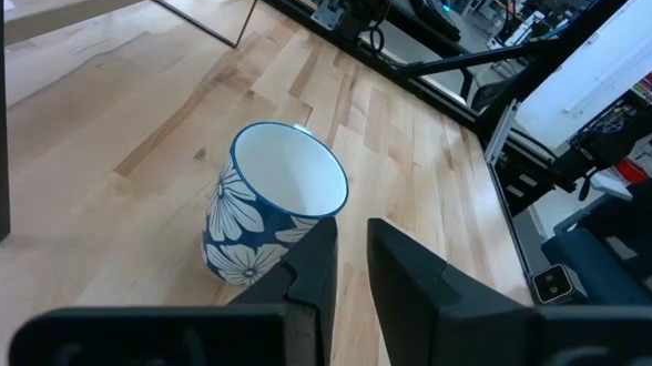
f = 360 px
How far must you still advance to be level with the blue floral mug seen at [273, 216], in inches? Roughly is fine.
4
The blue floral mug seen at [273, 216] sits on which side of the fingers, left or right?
left
